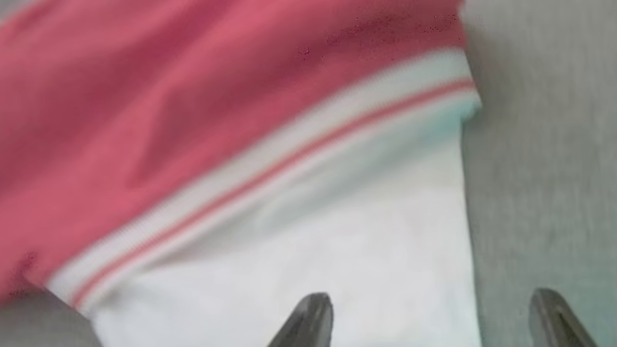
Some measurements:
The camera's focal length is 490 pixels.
**Question:** Compare the spot at 153,71 with the spot at 107,271: which one is closer to the camera? Answer in a sentence.
**Answer:** The spot at 107,271 is closest.

**Question:** Compare the spot at 96,266 with the spot at 588,153: which one is closer to the camera? Answer in a sentence.
**Answer:** The spot at 588,153 is closest.

**Question:** Compare the spot at 291,77 with the spot at 579,86: which one is closer to the camera? Answer in a sentence.
**Answer:** The spot at 579,86 is closest.

**Question:** Camera-to-spot at 147,178 range? [centimetres] Tell me briefly.
**Answer:** Looks like 19.1 centimetres.

**Question:** How far do you reckon the spot at 96,266 is from the spot at 107,271? [centimetres] Tell me briefly.
**Answer:** Roughly 0.5 centimetres in a straight line.

